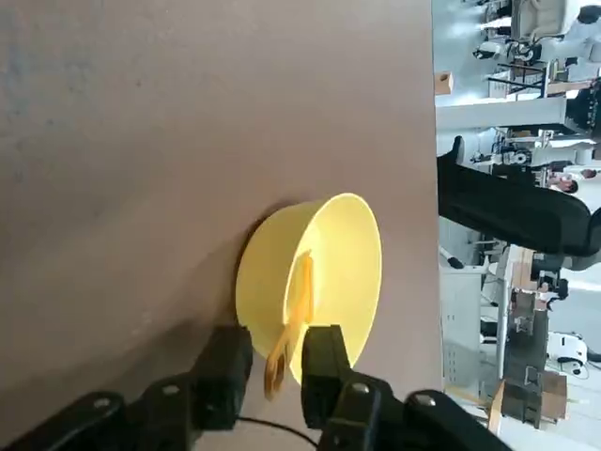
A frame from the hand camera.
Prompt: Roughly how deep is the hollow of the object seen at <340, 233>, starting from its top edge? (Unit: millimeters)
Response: 36

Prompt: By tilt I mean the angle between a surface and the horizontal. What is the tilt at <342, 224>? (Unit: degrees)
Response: 69

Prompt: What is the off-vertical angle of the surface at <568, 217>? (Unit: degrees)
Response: 37

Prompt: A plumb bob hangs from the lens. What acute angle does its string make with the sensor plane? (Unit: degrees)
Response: 34

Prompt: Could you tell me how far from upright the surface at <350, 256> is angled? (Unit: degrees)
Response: 22

